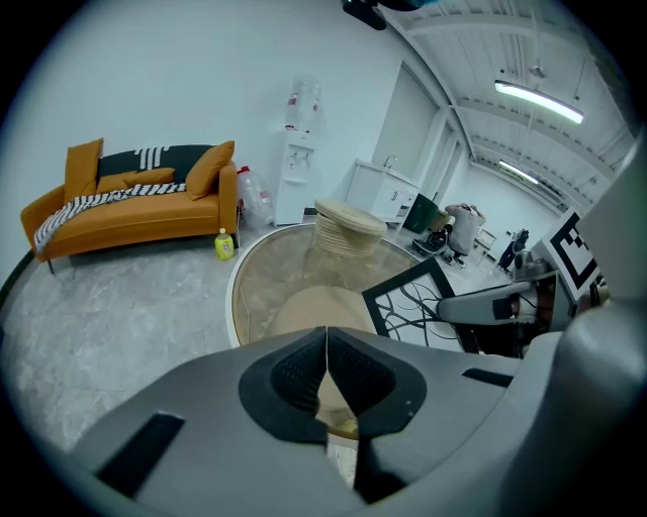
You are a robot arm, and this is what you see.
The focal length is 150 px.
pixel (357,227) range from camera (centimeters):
34
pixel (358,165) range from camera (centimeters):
171
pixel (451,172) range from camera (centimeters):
318
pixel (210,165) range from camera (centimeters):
64
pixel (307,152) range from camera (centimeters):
114
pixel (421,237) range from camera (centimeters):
248
